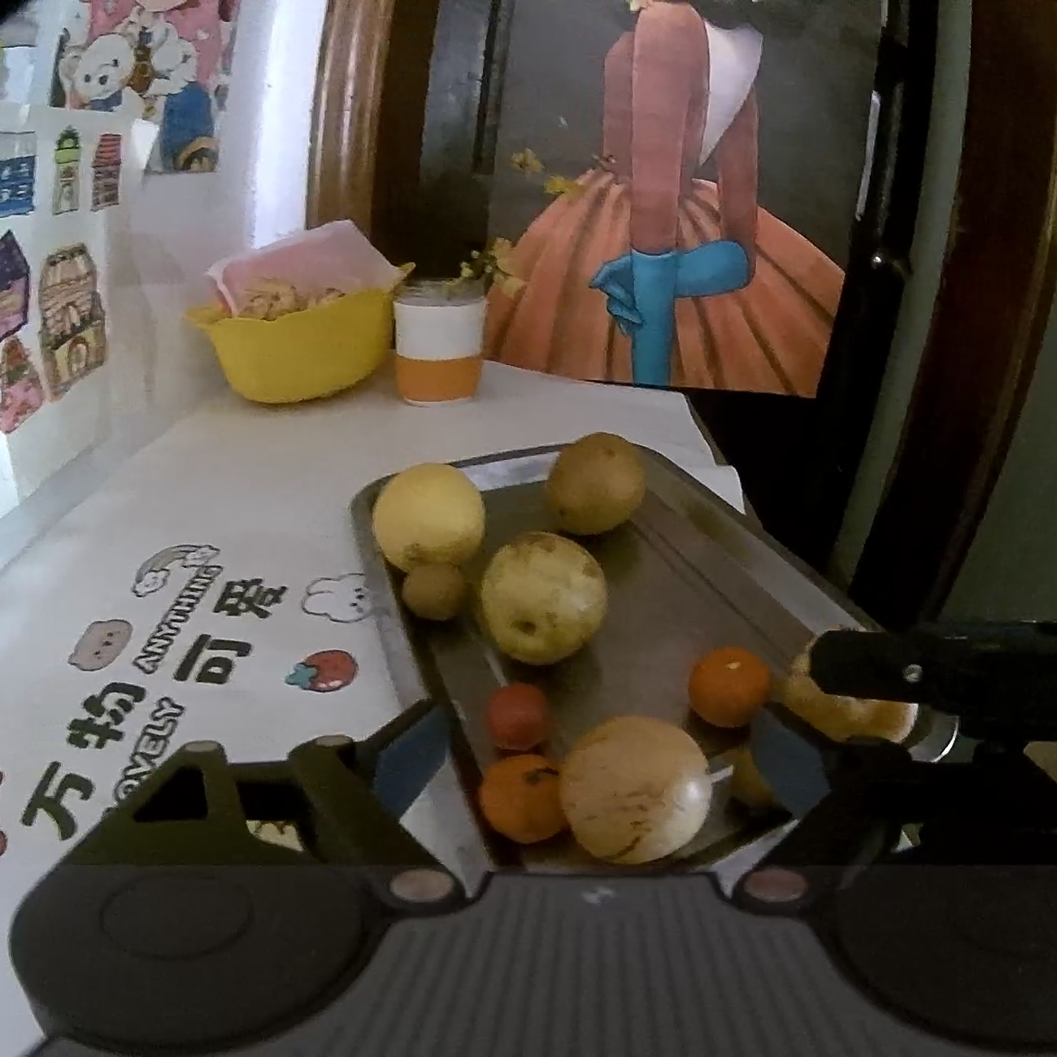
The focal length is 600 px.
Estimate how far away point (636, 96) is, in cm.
66.6
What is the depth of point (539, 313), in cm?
83.5
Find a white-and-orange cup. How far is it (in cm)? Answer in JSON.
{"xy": [437, 317], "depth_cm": 45.9}
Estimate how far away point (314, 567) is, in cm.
29.4
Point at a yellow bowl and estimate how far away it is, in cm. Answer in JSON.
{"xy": [311, 354], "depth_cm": 43.8}
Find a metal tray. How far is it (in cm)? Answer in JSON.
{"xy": [695, 577], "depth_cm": 31.2}
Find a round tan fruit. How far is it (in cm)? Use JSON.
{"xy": [541, 589], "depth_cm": 22.4}
